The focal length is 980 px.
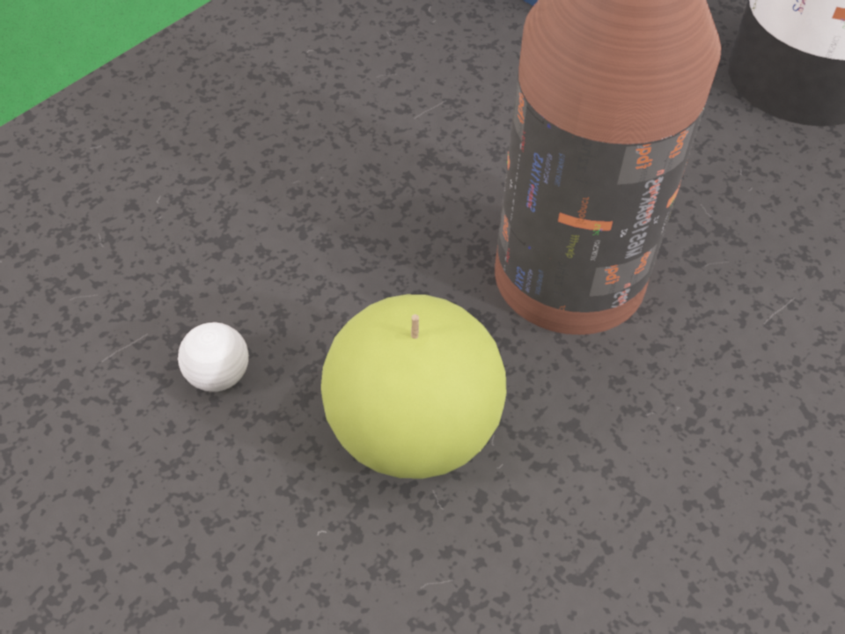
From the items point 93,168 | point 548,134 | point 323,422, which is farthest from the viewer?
point 93,168

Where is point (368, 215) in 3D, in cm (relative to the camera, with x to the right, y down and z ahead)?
(-2.4, -4.6, 43.9)

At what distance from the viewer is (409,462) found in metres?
0.327

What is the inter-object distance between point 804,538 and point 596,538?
0.074 metres

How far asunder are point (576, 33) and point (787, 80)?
0.687 feet

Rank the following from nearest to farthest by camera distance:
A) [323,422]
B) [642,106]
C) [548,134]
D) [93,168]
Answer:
1. [642,106]
2. [548,134]
3. [323,422]
4. [93,168]

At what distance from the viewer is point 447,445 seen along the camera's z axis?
0.324m

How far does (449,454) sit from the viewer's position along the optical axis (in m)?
0.327

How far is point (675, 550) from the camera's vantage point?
0.345 metres

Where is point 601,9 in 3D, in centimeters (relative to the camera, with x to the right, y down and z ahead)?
(5.4, -9.3, 29.6)

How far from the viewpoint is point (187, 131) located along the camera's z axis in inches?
18.50

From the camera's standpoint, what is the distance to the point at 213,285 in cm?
41.3

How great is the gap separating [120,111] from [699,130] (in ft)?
0.926

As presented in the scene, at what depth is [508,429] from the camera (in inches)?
14.70

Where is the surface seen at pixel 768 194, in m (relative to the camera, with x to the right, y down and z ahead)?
(0.160, -0.057, 0.452)

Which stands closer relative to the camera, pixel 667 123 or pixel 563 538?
pixel 667 123

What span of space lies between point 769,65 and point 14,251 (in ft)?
1.172

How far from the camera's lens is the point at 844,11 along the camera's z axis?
0.431m

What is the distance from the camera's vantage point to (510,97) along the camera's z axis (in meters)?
0.490

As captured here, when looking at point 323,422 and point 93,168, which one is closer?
point 323,422

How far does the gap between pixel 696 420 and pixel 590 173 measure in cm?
11.2

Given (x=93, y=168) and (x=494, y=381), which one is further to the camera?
(x=93, y=168)

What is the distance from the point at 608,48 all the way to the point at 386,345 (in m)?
0.117
